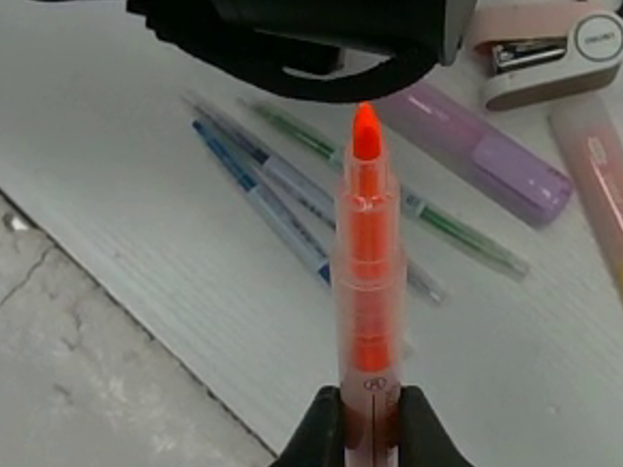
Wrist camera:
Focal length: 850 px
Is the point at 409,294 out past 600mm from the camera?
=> No.
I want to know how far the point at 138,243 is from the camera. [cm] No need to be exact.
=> 40cm.
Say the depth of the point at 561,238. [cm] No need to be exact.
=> 36cm.
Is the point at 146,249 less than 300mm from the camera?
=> No.
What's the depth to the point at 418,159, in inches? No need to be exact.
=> 15in.
